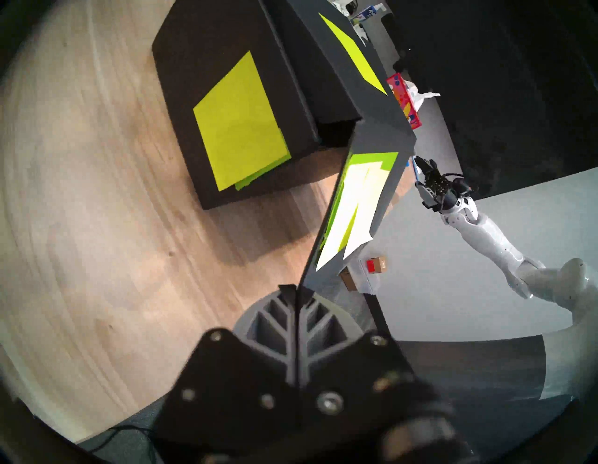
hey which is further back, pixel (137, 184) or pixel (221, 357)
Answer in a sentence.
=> When pixel (137, 184) and pixel (221, 357) are compared by camera distance, the farther is pixel (137, 184).
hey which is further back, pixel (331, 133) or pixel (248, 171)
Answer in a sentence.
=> When pixel (331, 133) and pixel (248, 171) are compared by camera distance, the farther is pixel (248, 171).
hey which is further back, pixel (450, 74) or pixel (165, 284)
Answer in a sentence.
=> When pixel (450, 74) and pixel (165, 284) are compared by camera distance, the farther is pixel (450, 74).
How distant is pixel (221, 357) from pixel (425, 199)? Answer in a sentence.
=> In the real scene, pixel (425, 199) and pixel (221, 357) are separated by 0.631 m, point to point.
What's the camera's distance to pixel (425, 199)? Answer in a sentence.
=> The camera sees pixel (425, 199) at a depth of 0.572 m.
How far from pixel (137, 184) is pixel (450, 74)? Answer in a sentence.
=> A string stretched from pixel (450, 74) to pixel (137, 184) would measure 1.396 m.
